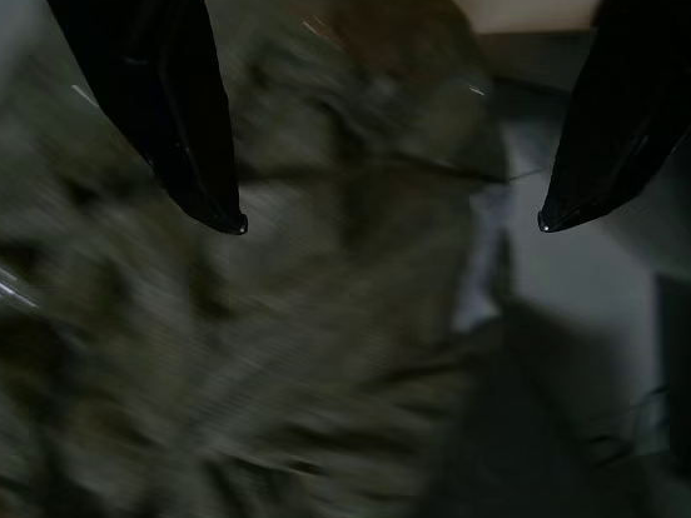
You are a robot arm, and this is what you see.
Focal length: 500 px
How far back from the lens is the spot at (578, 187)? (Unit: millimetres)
Roughly 99 millimetres.
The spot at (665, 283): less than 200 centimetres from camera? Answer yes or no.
yes
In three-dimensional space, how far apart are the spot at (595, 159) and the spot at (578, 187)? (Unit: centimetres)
Straight line: 0.9 centimetres.
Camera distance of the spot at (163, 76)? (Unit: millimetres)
About 70 millimetres.
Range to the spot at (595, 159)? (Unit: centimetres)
Around 9.1 centimetres.
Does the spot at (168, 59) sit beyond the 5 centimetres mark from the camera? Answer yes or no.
yes
